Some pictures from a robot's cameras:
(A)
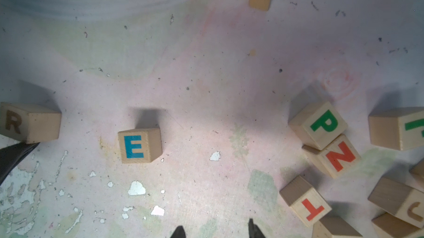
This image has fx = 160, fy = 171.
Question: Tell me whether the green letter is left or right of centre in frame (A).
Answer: Right

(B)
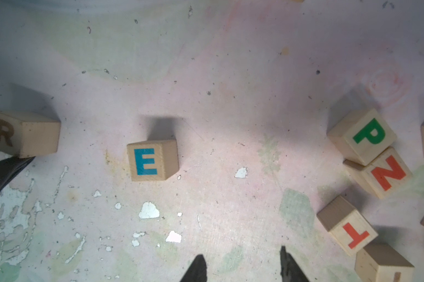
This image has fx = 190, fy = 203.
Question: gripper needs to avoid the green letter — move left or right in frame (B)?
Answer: Left

